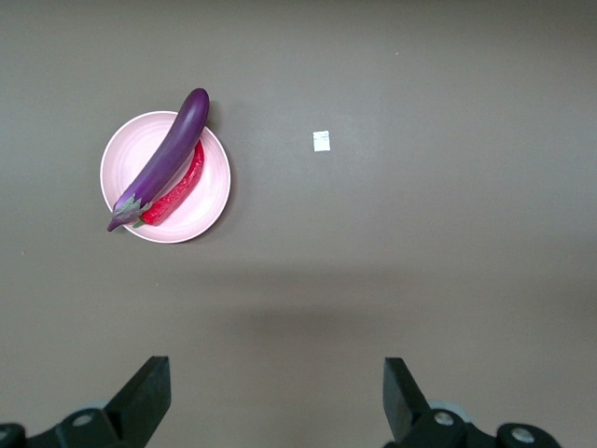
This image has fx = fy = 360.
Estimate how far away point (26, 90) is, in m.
0.56
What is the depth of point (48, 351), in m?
0.60
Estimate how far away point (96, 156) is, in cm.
57.0
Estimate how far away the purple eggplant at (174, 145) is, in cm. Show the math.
True size ≈ 22.9 cm
Endpoints: (120, 225), (208, 96)
Size in the image = √((208 - 120)² + (225 - 96)²) = 156 px
Depth = focal length · true size / size in the image = 360 · 22.9 / 156 = 52.8 cm
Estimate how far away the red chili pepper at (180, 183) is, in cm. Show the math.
True size ≈ 13.6 cm
Endpoints: (149, 224), (204, 154)
Size in the image = √((204 - 149)² + (224 - 154)²) = 89 px
Depth = focal length · true size / size in the image = 360 · 13.6 / 89 = 55.0 cm
